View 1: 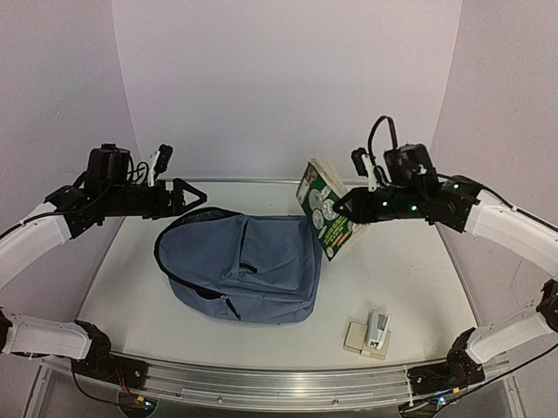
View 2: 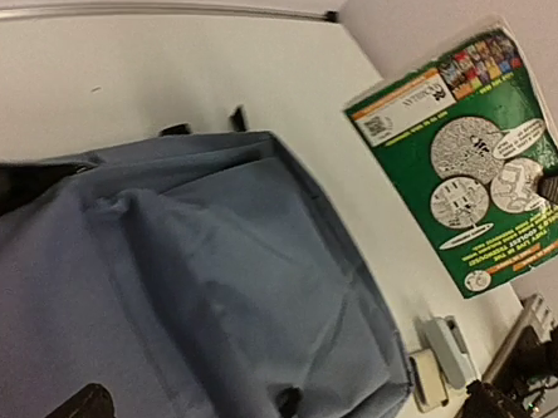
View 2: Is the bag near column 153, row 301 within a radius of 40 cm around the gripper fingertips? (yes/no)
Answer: Yes
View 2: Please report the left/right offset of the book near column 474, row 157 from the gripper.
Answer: Right: 13.1 cm
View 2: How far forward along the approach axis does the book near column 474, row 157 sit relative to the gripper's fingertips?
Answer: Around 21.3 cm
